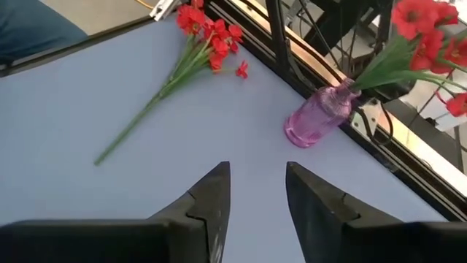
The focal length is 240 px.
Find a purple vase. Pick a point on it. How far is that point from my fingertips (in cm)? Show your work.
Where the fingertips would meet: at (259, 173), depth ≈ 10.9 cm
Purple vase: at (325, 110), depth ≈ 34.3 cm
Forward = object depth - fingertip depth = 34.3 - 10.9 = 23.4 cm
Right of the fingertips ≈ 11.8 cm
Down from the fingertips ≈ -5.1 cm
Straight-line distance = √(forward² + right² + down²) = √(23.4² + 11.8² + (-5.1)²) = 26.7 cm
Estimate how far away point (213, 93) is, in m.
0.390
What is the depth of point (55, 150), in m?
0.258
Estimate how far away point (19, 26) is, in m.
0.588
